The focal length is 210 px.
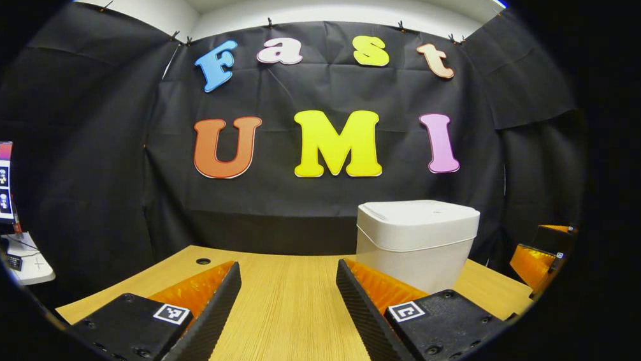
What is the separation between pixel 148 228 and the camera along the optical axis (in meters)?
0.651

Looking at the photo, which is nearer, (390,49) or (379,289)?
(379,289)

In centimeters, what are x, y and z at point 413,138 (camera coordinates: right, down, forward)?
(39.9, -19.9, 78.3)

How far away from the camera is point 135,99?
0.561m

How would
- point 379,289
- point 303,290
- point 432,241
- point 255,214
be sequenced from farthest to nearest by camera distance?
1. point 255,214
2. point 303,290
3. point 432,241
4. point 379,289

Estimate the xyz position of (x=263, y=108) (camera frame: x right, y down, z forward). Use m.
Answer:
(-0.225, -0.335, 0.762)

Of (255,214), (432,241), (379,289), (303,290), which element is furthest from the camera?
(255,214)

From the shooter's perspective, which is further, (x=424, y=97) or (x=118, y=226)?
(x=424, y=97)

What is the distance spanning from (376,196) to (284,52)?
838 mm

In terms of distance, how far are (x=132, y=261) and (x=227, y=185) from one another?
61.1 cm

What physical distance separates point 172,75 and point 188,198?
730 mm

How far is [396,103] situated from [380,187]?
1.424ft

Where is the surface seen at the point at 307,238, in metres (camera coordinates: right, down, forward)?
(-0.043, 0.236, 0.707)

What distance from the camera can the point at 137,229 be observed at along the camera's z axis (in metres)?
0.587

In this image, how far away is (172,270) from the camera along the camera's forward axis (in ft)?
1.425

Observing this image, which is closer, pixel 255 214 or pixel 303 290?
pixel 303 290

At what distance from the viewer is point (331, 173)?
0.752 metres

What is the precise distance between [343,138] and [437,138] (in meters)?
0.430

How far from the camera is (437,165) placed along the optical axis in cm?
76.8

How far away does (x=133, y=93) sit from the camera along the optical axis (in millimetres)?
542

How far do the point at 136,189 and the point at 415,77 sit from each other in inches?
55.85

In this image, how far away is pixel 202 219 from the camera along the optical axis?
2.289 feet

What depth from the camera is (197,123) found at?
727 mm
